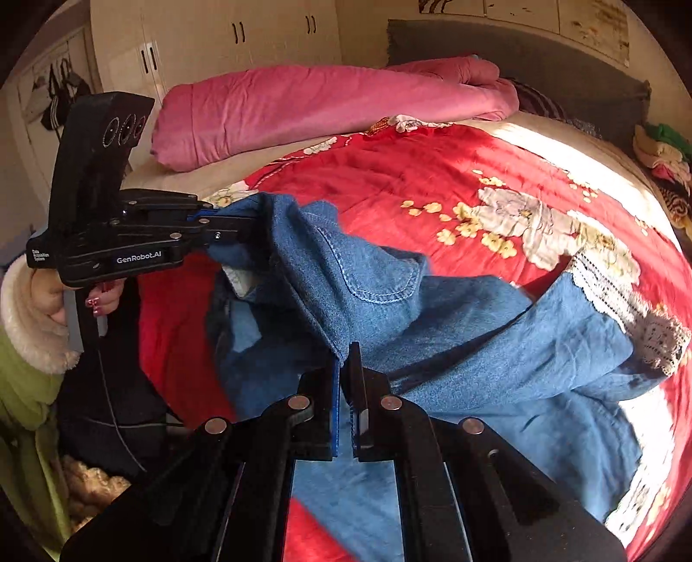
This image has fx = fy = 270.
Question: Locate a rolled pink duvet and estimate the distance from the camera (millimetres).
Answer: (x=325, y=103), 532 millimeters

